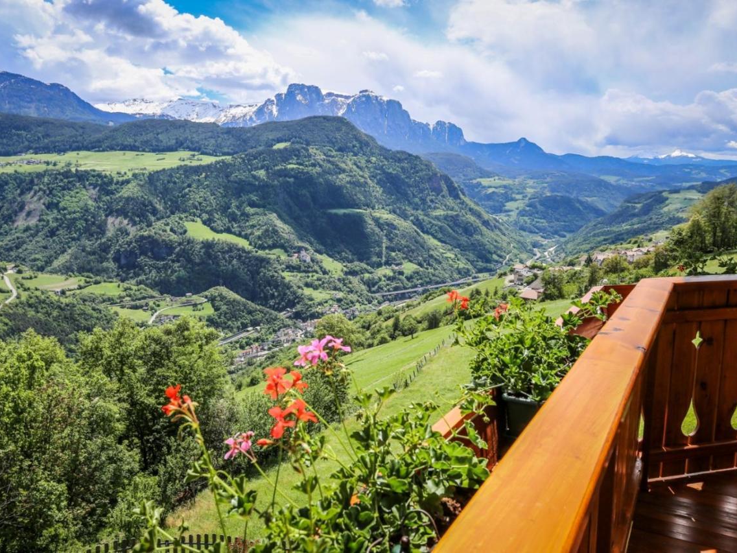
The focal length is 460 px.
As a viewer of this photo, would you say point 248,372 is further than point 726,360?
Yes

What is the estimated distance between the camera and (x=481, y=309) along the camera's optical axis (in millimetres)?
3340

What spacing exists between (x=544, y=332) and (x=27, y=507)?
18.6 metres

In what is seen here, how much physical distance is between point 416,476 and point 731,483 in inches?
120

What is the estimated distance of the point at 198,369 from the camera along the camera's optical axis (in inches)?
948

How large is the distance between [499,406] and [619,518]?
692 millimetres

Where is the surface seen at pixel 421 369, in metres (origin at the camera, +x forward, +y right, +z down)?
(22.03, 2.55, 4.48)

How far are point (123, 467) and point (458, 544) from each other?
21510 mm

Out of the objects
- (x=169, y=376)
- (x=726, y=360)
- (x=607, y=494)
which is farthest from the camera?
(x=169, y=376)

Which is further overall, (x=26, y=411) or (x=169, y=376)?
(x=169, y=376)

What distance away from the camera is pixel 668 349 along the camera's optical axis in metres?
2.85

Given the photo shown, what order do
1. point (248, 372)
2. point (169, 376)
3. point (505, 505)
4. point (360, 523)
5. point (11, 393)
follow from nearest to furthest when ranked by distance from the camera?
point (505, 505)
point (360, 523)
point (11, 393)
point (169, 376)
point (248, 372)

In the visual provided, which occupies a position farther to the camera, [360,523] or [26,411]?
[26,411]

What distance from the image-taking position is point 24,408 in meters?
16.2

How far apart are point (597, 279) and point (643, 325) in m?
41.9

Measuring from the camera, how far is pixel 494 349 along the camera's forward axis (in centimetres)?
242

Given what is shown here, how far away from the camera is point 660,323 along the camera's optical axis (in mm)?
2402

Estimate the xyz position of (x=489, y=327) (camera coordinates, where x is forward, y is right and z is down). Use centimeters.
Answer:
(268, 70, 30)

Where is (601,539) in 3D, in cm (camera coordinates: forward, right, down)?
(138, 70, 79)

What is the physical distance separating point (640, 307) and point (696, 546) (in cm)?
138

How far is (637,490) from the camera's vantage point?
267 cm

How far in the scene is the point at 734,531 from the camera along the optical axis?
2600mm

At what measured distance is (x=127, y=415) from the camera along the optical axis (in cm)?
2238
